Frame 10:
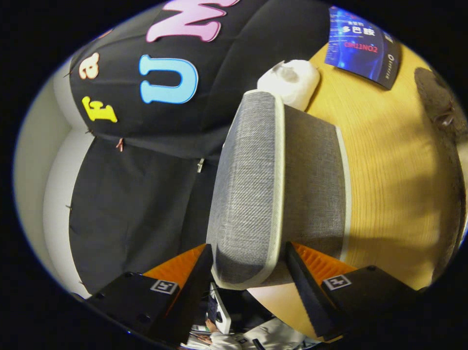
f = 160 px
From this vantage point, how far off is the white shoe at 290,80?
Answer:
About 0.271 m.
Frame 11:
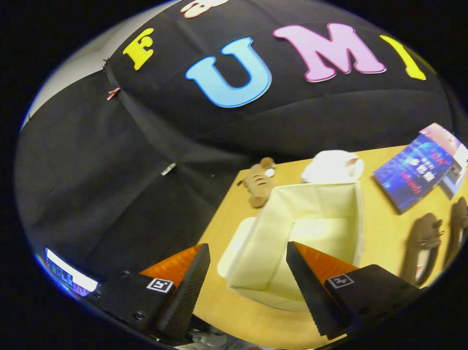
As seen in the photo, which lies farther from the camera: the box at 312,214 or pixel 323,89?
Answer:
Pixel 323,89.
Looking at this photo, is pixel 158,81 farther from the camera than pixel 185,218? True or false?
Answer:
False.
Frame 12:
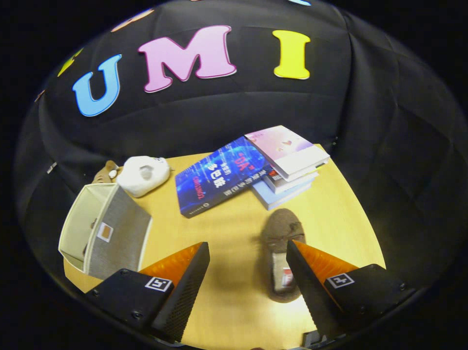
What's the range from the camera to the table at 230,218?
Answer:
About 0.398 m.
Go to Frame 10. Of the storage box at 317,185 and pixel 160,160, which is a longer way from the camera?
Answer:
Pixel 160,160.
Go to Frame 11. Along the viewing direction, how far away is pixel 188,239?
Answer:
About 0.895 m.
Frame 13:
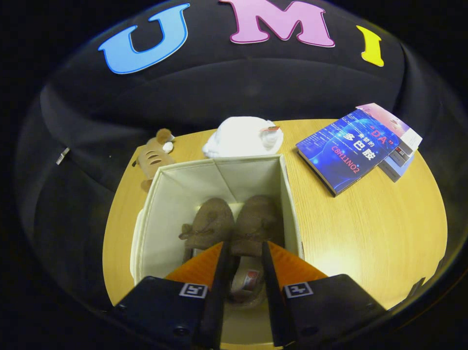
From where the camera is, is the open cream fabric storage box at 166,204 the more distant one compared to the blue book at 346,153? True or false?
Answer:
False.
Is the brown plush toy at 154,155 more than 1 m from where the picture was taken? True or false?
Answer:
False.
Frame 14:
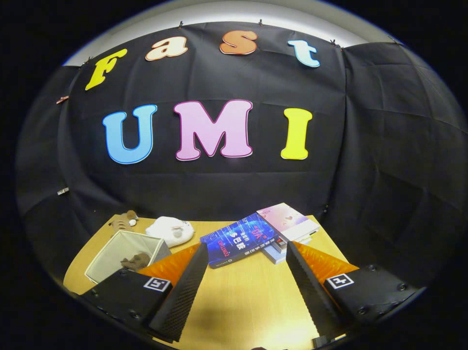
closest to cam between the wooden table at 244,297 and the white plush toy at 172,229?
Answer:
The wooden table.
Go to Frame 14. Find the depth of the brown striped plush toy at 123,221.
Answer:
About 0.678 m.
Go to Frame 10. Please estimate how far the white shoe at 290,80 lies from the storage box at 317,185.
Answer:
About 0.271 m.
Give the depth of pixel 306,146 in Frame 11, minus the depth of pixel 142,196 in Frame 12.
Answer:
0.131 m.
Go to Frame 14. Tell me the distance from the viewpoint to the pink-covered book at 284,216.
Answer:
About 0.621 m.
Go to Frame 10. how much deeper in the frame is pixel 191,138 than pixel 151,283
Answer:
About 0.967 m.
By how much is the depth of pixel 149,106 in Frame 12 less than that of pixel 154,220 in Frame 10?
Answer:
0.396 m.
